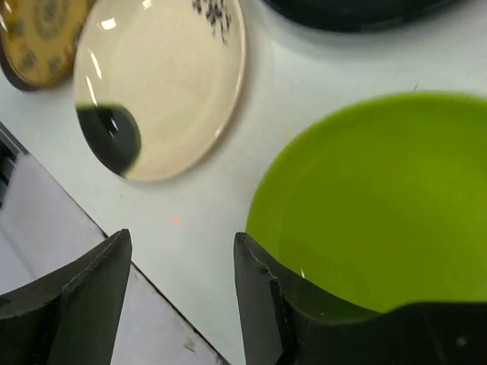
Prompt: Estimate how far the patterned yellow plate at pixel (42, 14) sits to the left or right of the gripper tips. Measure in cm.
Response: 14.0 centimetres to the left.

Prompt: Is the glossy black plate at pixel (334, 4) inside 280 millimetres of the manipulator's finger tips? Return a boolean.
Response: True

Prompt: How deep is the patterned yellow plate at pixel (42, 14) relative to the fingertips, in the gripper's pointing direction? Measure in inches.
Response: Around 10.3 inches.

